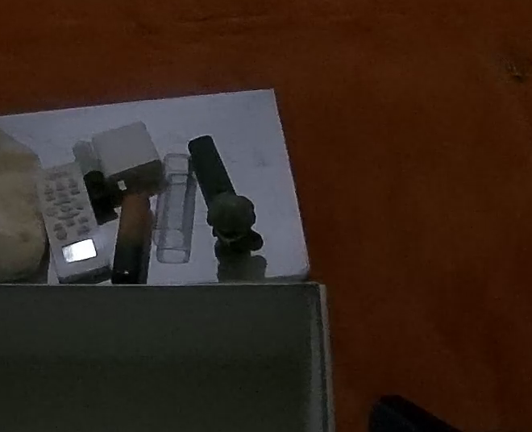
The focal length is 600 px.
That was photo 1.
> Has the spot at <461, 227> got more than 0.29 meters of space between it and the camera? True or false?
true
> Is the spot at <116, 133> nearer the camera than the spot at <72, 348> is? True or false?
false
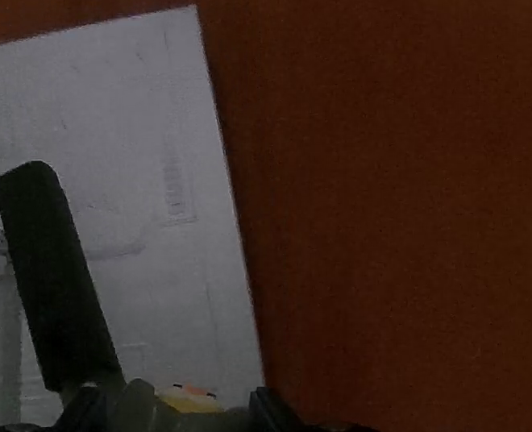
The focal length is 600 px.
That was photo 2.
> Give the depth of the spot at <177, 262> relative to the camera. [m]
0.253
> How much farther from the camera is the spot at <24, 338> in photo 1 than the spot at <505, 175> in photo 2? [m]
0.152
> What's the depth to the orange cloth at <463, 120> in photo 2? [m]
0.324
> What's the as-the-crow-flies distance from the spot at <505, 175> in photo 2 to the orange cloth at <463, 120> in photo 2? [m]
0.039
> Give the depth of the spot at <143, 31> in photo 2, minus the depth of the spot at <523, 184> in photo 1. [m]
-0.360
